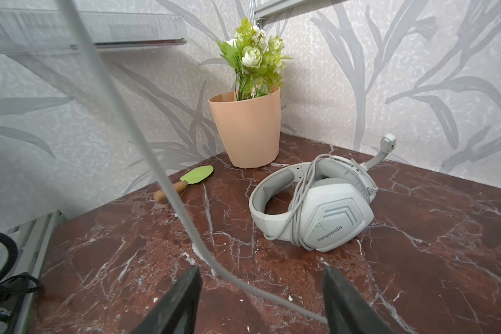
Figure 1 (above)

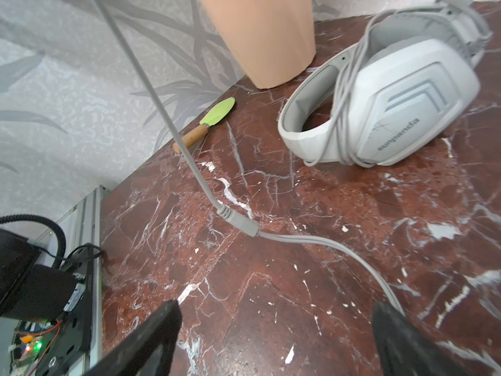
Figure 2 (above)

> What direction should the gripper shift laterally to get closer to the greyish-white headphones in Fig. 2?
Right
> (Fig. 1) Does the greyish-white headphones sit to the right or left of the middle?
Right
